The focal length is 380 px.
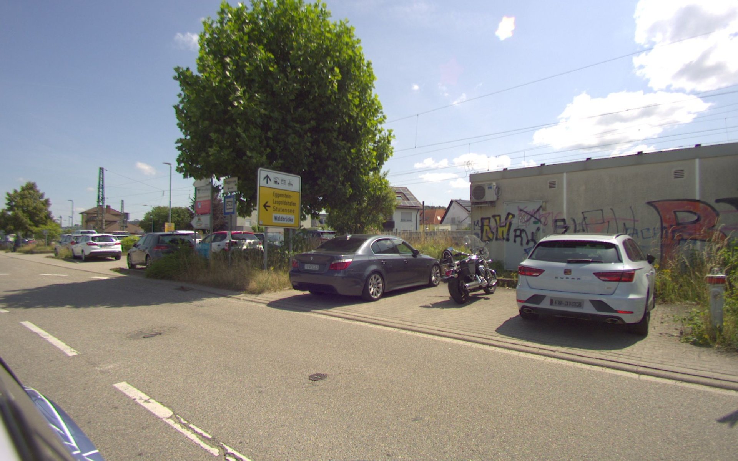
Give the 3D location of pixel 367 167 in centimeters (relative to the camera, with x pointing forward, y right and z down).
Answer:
(1333, 15, -208)

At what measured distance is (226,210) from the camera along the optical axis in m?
11.5

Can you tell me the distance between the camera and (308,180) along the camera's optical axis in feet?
45.6

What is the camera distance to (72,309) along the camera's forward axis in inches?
303

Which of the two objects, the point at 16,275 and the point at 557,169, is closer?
the point at 557,169

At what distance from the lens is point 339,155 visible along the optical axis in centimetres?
1175

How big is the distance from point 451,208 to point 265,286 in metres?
64.0

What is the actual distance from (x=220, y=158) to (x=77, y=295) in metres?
4.85

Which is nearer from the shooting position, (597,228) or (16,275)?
(597,228)

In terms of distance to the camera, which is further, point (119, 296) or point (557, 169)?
point (557, 169)

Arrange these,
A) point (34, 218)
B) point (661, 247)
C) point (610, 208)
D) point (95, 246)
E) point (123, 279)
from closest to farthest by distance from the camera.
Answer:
point (661, 247) → point (610, 208) → point (123, 279) → point (95, 246) → point (34, 218)

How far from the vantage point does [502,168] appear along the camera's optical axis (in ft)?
41.9

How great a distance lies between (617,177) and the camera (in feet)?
34.7

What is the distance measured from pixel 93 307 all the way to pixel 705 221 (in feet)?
46.3

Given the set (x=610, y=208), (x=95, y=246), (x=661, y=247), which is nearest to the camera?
(x=661, y=247)

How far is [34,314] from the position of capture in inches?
288

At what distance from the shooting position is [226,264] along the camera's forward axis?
12.3 metres

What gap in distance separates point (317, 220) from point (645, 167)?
11.6 metres

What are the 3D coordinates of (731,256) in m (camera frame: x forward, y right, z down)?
(7.80, 7.50, 0.54)

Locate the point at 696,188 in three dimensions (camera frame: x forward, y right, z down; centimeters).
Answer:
(945, 821, -97)

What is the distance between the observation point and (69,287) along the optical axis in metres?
11.1

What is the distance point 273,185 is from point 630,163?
9.70m

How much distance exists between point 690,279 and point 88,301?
13232 millimetres
